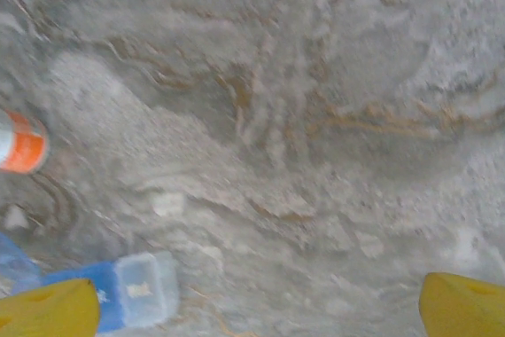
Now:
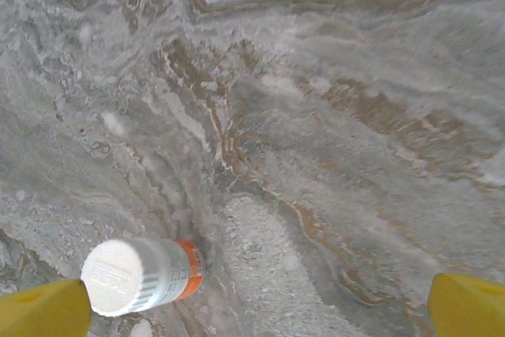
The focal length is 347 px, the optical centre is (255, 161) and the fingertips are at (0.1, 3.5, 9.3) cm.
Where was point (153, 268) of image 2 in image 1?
out of view
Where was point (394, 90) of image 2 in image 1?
out of view
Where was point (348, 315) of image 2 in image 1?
[173, 107]
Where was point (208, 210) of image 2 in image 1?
[37, 83]
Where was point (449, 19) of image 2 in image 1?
out of view
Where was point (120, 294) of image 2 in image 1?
out of view
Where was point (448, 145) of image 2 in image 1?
out of view
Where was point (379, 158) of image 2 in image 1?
out of view
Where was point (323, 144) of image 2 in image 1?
out of view
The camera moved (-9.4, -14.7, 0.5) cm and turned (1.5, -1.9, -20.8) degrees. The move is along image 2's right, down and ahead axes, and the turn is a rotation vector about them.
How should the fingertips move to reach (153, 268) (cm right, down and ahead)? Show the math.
Match in image 1: out of view, so can't triangulate
Estimated depth ≈ 19.5 cm
Right of the camera = (x − centre x) × depth / focal length = (153 − 255) × 19.5 / 347 = -5.7 cm
Down from the camera = (y − centre y) × depth / focal length = (268 − 161) × 19.5 / 347 = 6.0 cm
From the fingertips = (right, down, depth) − fingertips = (-5.7, 6.0, 19.5) − (0.1, 3.5, 9.3) = (-5.8, 2.5, 10.2) cm
Between the fingers? no
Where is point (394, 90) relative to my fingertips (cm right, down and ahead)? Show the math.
Match in image 1: out of view, so can't triangulate
Estimated depth ≈ 25.3 cm
Right of the camera = (x − centre x) × depth / focal length = (394 − 255) × 25.3 / 347 = 10.1 cm
Down from the camera = (y − centre y) × depth / focal length = (90 − 161) × 25.3 / 347 = -5.2 cm
From the fingertips = (right, down, depth) − fingertips = (10.1, -5.2, 25.3) − (0.1, 3.5, 9.3) = (10.0, -8.7, 16.0) cm
Between the fingers? no
